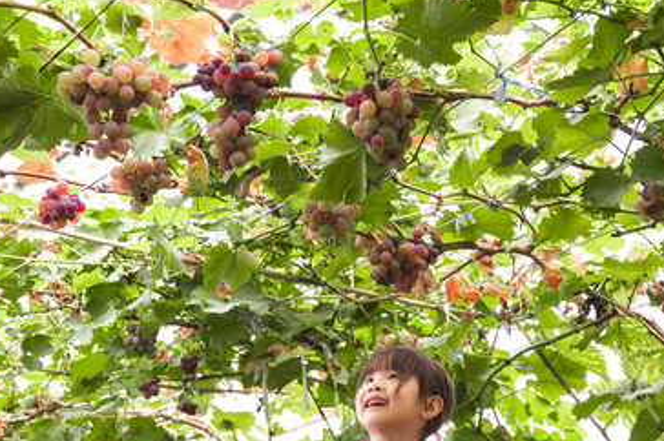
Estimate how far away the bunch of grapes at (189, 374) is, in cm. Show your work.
Opposite edges: (189, 354), (187, 414)
Actual size ≈ 14.6 cm
Size in pixels = √((189 - 187)² + (414 - 354)²) = 60 px
Focal length ≈ 950 px
Depth = focal length × actual size / size in pixels = 950 × 14.6 / 60 = 231.2 cm
